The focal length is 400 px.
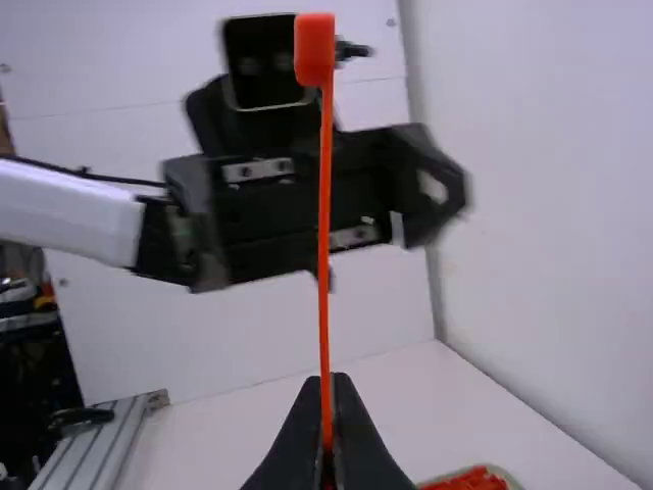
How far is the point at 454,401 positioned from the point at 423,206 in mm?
608

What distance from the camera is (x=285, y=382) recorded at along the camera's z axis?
2.851 feet

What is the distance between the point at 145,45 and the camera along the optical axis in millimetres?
745

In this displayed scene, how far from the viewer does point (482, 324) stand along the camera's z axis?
81.1 centimetres

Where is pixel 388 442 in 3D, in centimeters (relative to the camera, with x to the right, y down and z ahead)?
(9.5, 30.4, 62.7)

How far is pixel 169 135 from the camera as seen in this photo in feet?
2.543

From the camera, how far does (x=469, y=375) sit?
0.789 metres

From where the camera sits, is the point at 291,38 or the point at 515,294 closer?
the point at 291,38

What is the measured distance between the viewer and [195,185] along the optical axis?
15.7 cm

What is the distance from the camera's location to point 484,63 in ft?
2.194

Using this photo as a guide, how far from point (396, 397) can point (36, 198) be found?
2.156ft

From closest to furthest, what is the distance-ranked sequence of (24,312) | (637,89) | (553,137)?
(637,89), (553,137), (24,312)

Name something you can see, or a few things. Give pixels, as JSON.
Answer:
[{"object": "single cable tie", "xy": [323, 255]}]

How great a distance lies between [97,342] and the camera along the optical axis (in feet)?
2.629

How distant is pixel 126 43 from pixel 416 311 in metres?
0.821

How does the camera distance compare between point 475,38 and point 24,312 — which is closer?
point 475,38

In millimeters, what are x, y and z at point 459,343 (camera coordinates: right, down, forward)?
(301, 214, 913)

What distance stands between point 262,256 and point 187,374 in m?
0.740
